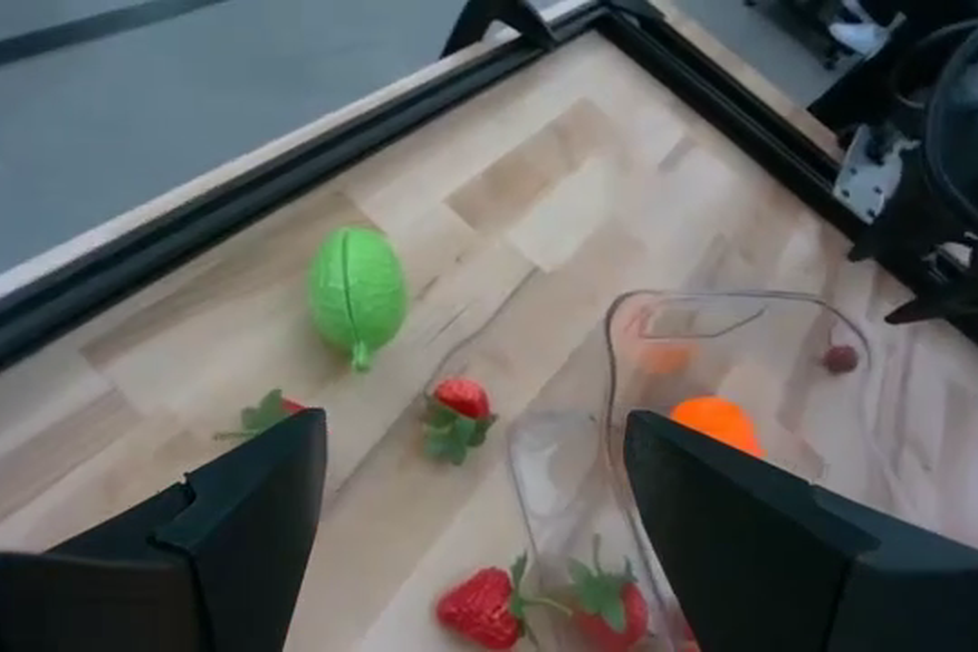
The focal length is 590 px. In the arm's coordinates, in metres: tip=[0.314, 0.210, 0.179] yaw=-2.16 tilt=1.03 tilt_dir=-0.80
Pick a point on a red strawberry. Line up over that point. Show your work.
Red strawberry: pixel (482, 605)
Where the gripper would land: (312, 613)
Gap right in the picture ≈ 0.066 m
Gap up in the picture ≈ 0.003 m
Picture right, in the arm's axes = (cos(yaw), sin(yaw)) = (cos(-2.16), sin(-2.16)) = (-0.556, -0.831)
Picture up, in the arm's axes = (-sin(yaw), cos(yaw)) = (0.831, -0.556)
Move = gap right × picture right + gap up × picture up = 0.066 × (-0.556, -0.831) + 0.003 × (0.831, -0.556) = (-0.034, -0.057) m
Goal = tip + move = (0.314, 0.210) + (-0.034, -0.057) = (0.280, 0.153) m
Distance to move = √((-0.034)² + (-0.057)²) = 0.066 m
Already lined up (within 0.02 m)? 0.066 ≥ 0.02, so no
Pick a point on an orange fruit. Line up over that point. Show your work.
Orange fruit: pixel (707, 415)
Where the gripper would land: (312, 613)
Gap right in the picture ≈ 0.201 m
Gap up in the picture ≈ 0.108 m
Picture right, in the arm's axes = (cos(yaw), sin(yaw)) = (cos(-2.16), sin(-2.16)) = (-0.556, -0.831)
Picture up, in the arm's axes = (-sin(yaw), cos(yaw)) = (0.831, -0.556)
Move = gap right × picture right + gap up × picture up = 0.201 × (-0.556, -0.831) + 0.108 × (0.831, -0.556) = (-0.022, -0.227) m
Goal = tip + move = (0.314, 0.210) + (-0.022, -0.227) = (0.292, -0.017) m
Distance to move = √((-0.022)² + (-0.227)²) = 0.228 m
Already lined up (within 0.02 m)? 0.228 ≥ 0.02, so no
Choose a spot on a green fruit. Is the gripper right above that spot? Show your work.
Green fruit: pixel (357, 292)
Where the gripper would land: (312, 613)
Gap right in the picture ≈ -0.003 m
Gap up in the picture ≈ 0.130 m
Picture right, in the arm's axes = (cos(yaw), sin(yaw)) = (cos(-2.16), sin(-2.16)) = (-0.556, -0.831)
Picture up, in the arm's axes = (-sin(yaw), cos(yaw)) = (0.831, -0.556)
Move = gap right × picture right + gap up × picture up = -0.003 × (-0.556, -0.831) + 0.130 × (0.831, -0.556) = (0.110, -0.070) m
Goal = tip + move = (0.314, 0.210) + (0.110, -0.070) = (0.424, 0.140) m
Distance to move = √(0.110² + (-0.070)²) = 0.130 m
Lined up (within 0.02 m)? 0.130 ≥ 0.02, so no
